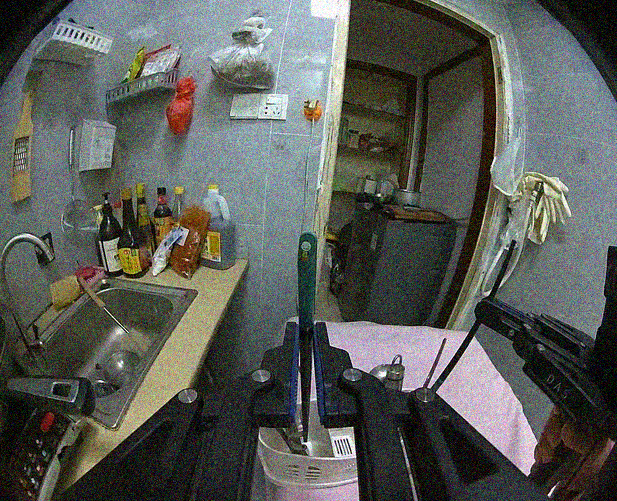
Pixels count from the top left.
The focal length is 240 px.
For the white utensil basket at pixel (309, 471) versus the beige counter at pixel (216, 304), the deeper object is the beige counter.
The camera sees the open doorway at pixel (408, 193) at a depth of 53.3 inches.
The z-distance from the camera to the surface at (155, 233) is 26.5 inches.
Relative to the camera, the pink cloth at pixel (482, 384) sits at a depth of 13.9 inches.
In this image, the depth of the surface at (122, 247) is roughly 20.9 inches.
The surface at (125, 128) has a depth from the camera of 21.9 inches.
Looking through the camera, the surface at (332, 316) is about 70.6 inches away.
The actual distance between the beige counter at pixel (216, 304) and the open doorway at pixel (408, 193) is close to 51.8 inches.
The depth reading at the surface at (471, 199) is 40.8 inches.
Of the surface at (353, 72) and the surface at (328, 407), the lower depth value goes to the surface at (328, 407).
